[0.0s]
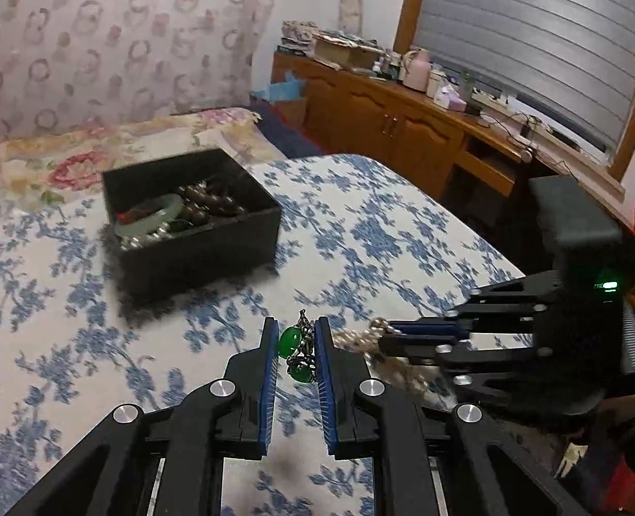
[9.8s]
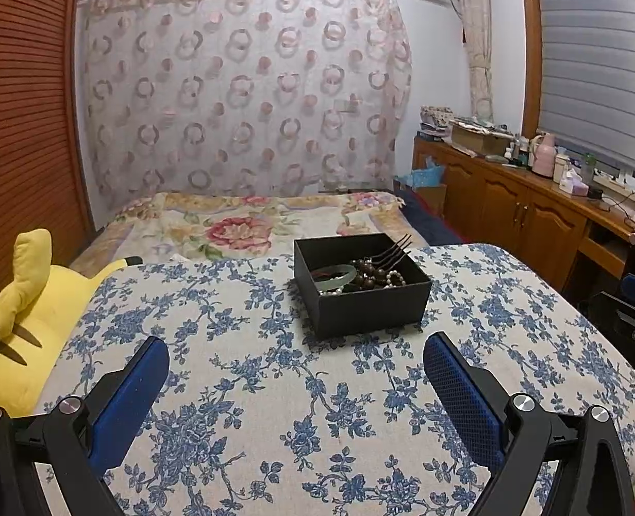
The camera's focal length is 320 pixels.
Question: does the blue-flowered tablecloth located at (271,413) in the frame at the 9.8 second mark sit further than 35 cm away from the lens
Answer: nope

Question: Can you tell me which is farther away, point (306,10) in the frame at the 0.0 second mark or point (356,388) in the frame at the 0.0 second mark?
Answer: Point (306,10) in the frame at the 0.0 second mark is deeper.

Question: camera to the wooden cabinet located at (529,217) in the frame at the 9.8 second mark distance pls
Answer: Approximately 132.3 cm.

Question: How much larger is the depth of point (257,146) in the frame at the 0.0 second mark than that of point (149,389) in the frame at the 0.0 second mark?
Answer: My estimate is 94.8 cm.

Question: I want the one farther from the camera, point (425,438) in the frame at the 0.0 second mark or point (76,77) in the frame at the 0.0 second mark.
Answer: Point (76,77) in the frame at the 0.0 second mark, I'd say.

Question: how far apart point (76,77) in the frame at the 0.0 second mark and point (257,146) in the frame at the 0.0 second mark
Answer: ~134.0 cm

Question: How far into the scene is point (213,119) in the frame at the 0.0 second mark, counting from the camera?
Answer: Its depth is about 123.8 cm.

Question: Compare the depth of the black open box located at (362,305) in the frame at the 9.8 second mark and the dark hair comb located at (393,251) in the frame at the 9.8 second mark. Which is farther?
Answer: the dark hair comb

